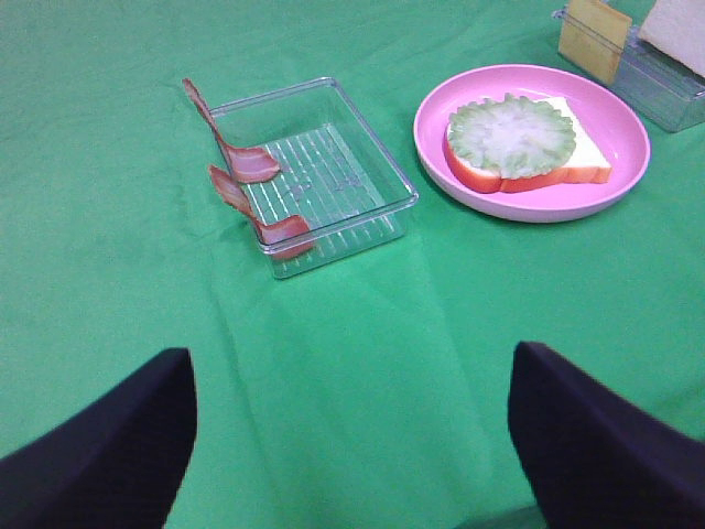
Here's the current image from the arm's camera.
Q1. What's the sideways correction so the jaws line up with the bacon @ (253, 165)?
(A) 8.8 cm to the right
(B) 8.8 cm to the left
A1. B

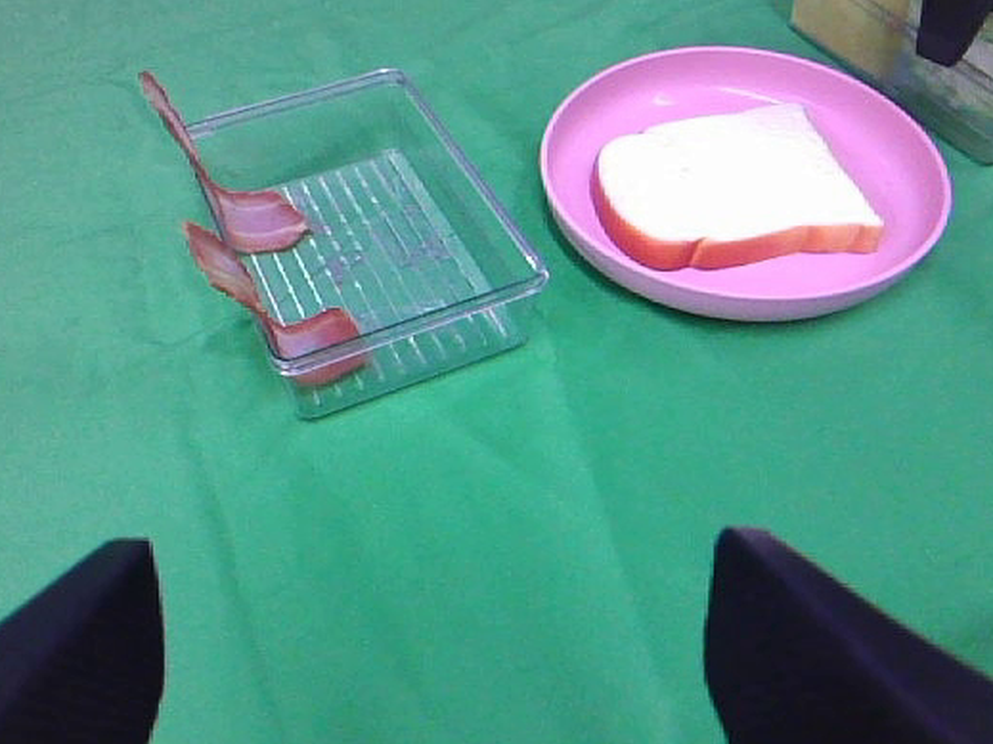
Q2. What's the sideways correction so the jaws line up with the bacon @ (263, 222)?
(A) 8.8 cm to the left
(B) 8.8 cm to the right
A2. A

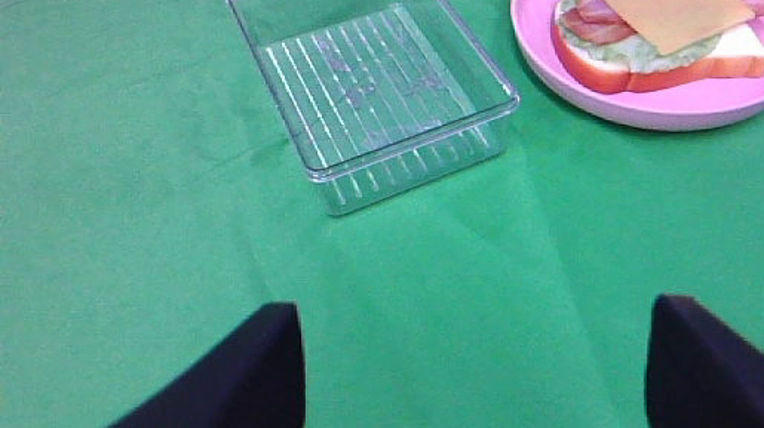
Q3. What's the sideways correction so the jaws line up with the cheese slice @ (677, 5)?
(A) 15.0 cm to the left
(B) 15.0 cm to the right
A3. B

